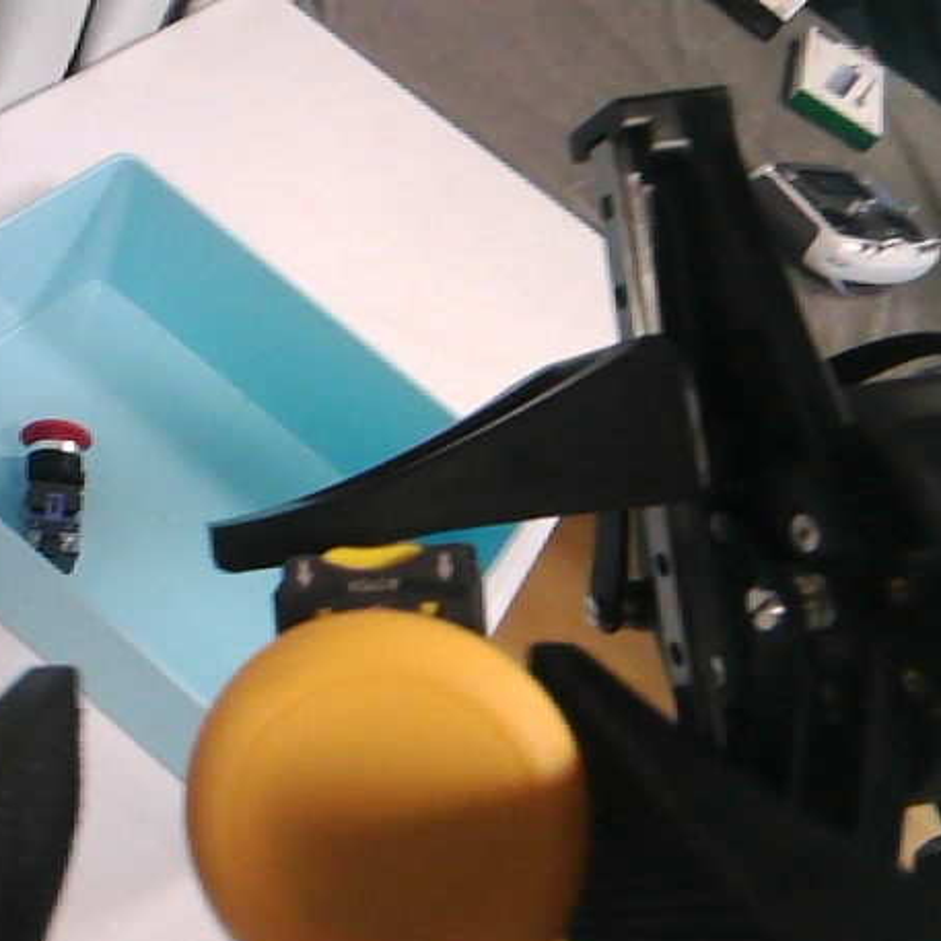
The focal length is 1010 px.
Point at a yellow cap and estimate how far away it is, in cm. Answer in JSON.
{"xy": [384, 791], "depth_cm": 9.0}
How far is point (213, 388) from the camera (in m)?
0.641
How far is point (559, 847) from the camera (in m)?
0.089
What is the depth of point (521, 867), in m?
0.088
